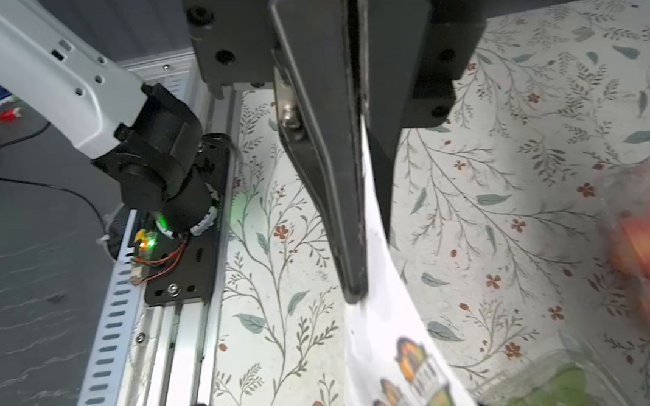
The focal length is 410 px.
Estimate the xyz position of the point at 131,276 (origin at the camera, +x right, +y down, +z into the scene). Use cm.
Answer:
(-20.1, 7.1, 43.7)

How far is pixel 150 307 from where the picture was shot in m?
0.42

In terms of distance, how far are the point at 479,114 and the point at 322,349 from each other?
1.006ft

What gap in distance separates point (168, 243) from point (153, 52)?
0.37 m

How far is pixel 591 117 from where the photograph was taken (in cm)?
44.1

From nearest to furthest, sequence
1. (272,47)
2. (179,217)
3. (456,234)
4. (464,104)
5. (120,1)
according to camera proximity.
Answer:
1. (272,47)
2. (456,234)
3. (179,217)
4. (464,104)
5. (120,1)

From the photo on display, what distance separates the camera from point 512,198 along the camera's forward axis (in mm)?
408

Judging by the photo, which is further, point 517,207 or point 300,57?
point 517,207

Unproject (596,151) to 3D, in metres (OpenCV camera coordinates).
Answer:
(0.285, -0.051, 0.417)

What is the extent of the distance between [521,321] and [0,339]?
514 millimetres

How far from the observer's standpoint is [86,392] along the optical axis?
1.285 ft

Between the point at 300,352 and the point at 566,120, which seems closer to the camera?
the point at 300,352

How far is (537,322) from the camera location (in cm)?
34.2

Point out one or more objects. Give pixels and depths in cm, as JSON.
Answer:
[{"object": "sticker sheet", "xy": [414, 393], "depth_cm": 8.6}]

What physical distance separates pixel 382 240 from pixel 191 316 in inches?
14.24

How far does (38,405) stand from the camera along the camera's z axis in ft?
1.29

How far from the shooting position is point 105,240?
0.48 m

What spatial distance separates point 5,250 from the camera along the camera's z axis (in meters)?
0.51
